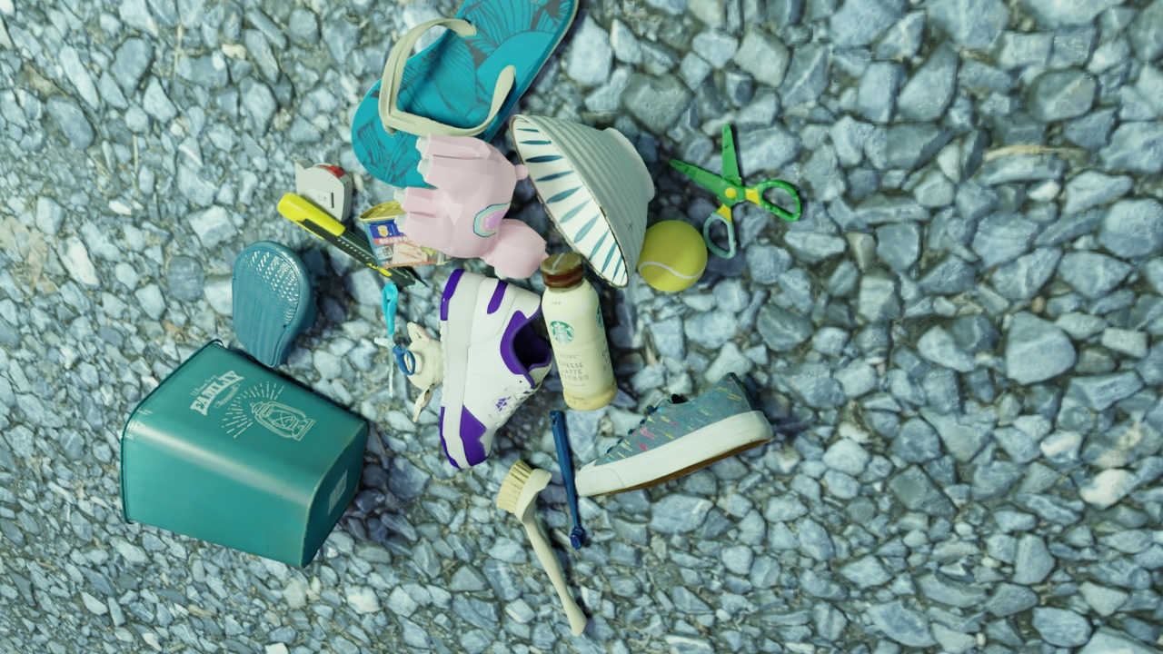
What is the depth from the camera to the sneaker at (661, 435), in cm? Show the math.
Opposite edges: (576, 486), (763, 412)
Real size parallel to the image plane ≈ 20.9 cm
Apparent size = sqrt((763 - 576)^2 + (486 - 412)^2) = 201 px
Focal length ≈ 830 px
Depth = focal length * real size / apparent size = 830 * 20.9 / 201 = 86.3 cm
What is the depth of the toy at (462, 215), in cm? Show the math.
Opposite edges: (395, 193), (547, 254)
Real size parallel to the image plane ≈ 15.3 cm
Apparent size = sqrt((547 - 395)^2 + (254 - 193)^2) = 164 px
Depth = focal length * real size / apparent size = 830 * 15.3 / 164 = 77.4 cm
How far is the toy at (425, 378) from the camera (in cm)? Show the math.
Opposite edges: (413, 322), (416, 422)
Real size parallel to the image plane ≈ 11.0 cm
Apparent size = sqrt((416 - 413)^2 + (422 - 322)^2) = 100 px
Depth = focal length * real size / apparent size = 830 * 11.0 / 100 = 91.3 cm
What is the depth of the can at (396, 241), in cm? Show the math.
Opposite edges: (382, 202), (439, 265)
Real size parallel to the image plane ≈ 8.6 cm
Apparent size = sqrt((439 - 382)^2 + (265 - 202)^2) = 85 px
Depth = focal length * real size / apparent size = 830 * 8.6 / 85 = 84.0 cm
